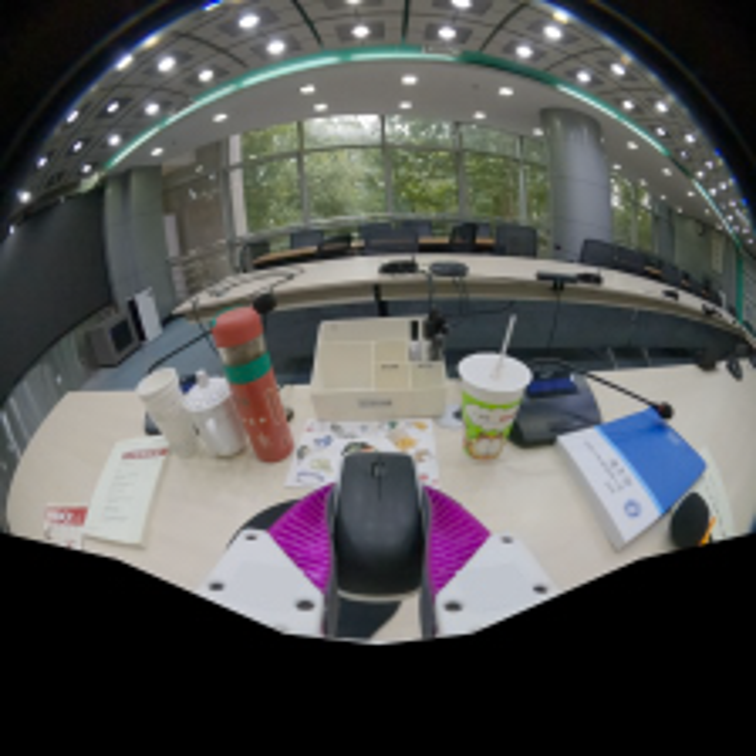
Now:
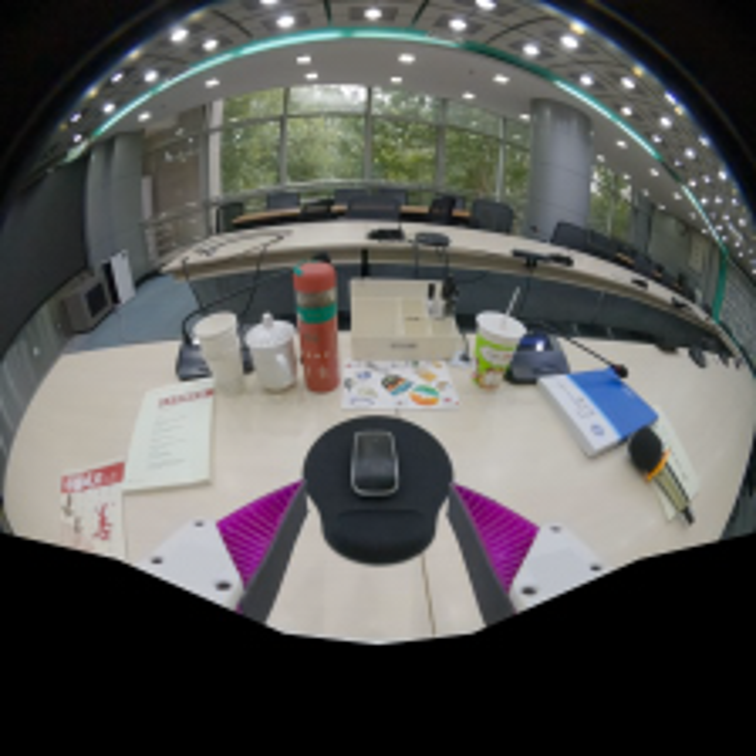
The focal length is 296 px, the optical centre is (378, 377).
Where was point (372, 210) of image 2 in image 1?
[392, 244]
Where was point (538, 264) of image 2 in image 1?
[565, 287]
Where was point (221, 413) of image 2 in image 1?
[169, 475]
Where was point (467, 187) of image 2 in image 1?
[494, 214]
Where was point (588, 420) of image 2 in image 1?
[622, 494]
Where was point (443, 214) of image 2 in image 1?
[467, 243]
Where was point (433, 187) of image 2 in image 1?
[459, 216]
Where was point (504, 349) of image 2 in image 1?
[498, 407]
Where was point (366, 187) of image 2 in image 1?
[389, 220]
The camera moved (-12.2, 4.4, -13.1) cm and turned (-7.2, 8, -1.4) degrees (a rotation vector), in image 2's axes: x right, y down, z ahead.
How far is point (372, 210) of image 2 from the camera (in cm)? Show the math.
In image 1: (392, 244)
Lens distortion: too large to triangulate
Depth by eye ≈ 223.4 cm
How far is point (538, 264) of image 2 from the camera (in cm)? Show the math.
In image 1: (565, 287)
Lens distortion: too large to triangulate
Depth by eye ≈ 156.3 cm
